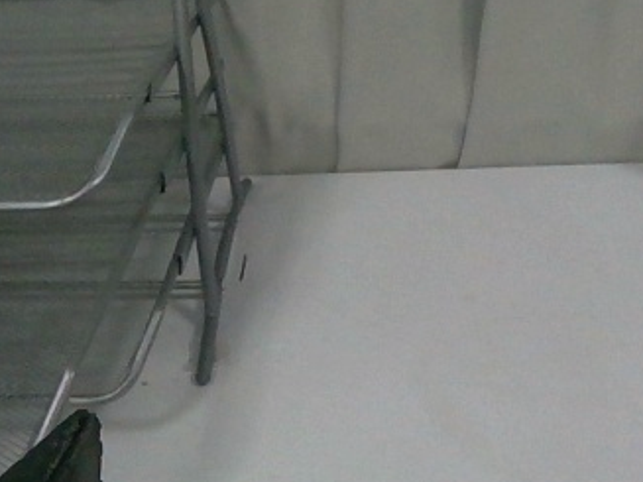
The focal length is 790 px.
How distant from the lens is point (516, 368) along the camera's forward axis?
50.8cm

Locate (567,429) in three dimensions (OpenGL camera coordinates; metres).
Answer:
(0.145, -0.111, -0.460)

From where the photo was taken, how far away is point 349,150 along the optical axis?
731 mm

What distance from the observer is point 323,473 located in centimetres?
43.9

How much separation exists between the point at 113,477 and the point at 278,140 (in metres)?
0.372

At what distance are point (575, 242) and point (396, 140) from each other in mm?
192

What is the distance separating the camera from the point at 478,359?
1.696 ft

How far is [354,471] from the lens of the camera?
43.9 cm

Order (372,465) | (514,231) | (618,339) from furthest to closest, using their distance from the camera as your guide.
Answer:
(514,231) > (618,339) > (372,465)

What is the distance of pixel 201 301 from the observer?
0.578 meters

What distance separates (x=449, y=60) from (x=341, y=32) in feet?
0.320

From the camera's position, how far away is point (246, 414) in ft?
1.577

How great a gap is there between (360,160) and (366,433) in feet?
1.094

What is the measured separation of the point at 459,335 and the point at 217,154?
0.254 metres

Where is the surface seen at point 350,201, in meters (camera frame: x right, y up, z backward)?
(0.026, 0.035, -0.696)

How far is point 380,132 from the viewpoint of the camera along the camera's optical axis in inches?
28.38

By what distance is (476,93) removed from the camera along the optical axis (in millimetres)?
696

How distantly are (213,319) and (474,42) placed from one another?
333 mm

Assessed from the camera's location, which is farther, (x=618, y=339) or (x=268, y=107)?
(x=268, y=107)

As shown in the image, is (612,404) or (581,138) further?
(581,138)

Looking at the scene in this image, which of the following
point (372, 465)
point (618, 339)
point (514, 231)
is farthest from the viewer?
point (514, 231)

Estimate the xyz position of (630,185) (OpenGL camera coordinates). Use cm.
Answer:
(27.8, 5.0, -70.2)
